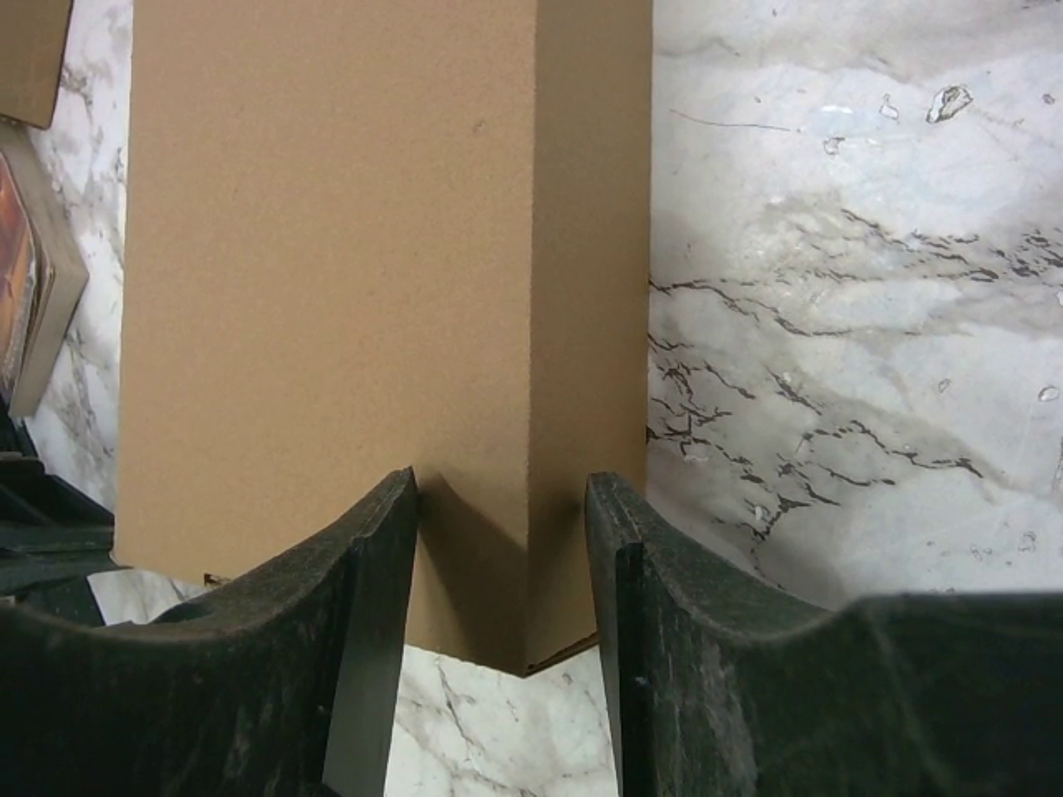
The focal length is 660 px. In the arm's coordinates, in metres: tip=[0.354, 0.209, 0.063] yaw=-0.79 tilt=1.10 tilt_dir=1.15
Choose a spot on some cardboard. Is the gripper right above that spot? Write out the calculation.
Cardboard: pixel (389, 244)
Going straight down, the gripper lands at: (504, 481)
Gap right in the picture ~ -0.027 m
Gap up in the picture ~ 0.058 m
Picture right, in the arm's axes = (cos(yaw), sin(yaw)) = (cos(-0.79), sin(-0.79)) = (0.704, -0.710)
Picture up, in the arm's axes = (-sin(yaw), cos(yaw)) = (0.710, 0.704)
Move = gap right * picture right + gap up * picture up = -0.027 * (0.704, -0.710) + 0.058 * (0.710, 0.704) = (0.022, 0.060) m
Target = tip + move = (0.354, 0.209) + (0.022, 0.060) = (0.376, 0.269) m
Distance to move = sqrt(0.022**2 + 0.060**2) = 0.064 m
Lined up (within 0.02 m)? 0.064 >= 0.02, so no
